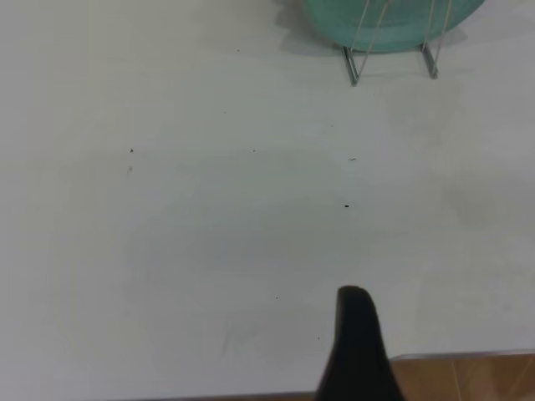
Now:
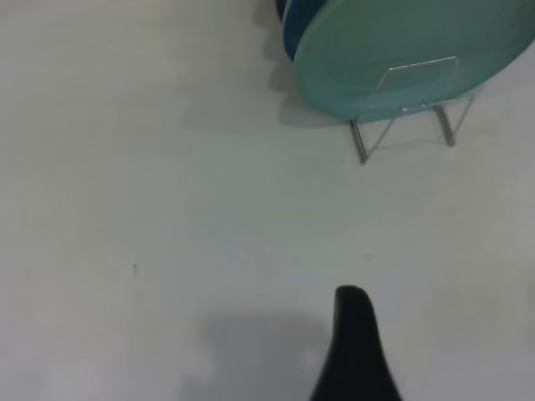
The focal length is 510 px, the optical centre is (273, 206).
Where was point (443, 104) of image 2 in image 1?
[427, 43]
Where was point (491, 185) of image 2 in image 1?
[469, 111]
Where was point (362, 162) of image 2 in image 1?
[353, 85]
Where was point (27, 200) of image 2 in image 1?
[44, 88]
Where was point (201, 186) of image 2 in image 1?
[204, 91]
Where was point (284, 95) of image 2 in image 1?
[288, 30]
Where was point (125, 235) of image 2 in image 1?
[129, 122]
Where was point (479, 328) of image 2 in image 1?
[453, 224]
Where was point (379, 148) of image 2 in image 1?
[367, 74]
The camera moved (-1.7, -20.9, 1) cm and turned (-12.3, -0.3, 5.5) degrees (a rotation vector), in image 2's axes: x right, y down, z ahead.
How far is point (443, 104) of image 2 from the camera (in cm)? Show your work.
Match in image 1: (427, 43)
Lens distortion: small
With the camera's turn undone = (427, 43) rotated by (12.3, 0.3, -5.5) degrees = (422, -105)
Parallax in y = -105 - 104 = -209 px
Pixels from centre = -105 - 206 = -311 px
Depth = (focal length × move down - pixels from centre × move ahead) / parallax = (510 × (-20.9) - (-311) × 1) / (-209) = (-10659 - (-311)) / (-209) = -10348 / (-209) = 49.5 cm
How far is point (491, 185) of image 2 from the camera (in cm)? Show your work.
Match in image 1: (469, 111)
Lens distortion: small
With the camera's turn undone = (469, 111) rotated by (12.3, 0.3, -5.5) degrees = (470, -30)
Parallax in y = -30 - 185 = -215 px
Pixels from centre = -30 - 206 = -236 px
Depth = (focal length × move down - pixels from centre × move ahead) / parallax = (510 × (-20.9) - (-236) × 1) / (-215) = (-10659 - (-236)) / (-215) = -10423 / (-215) = 48.5 cm
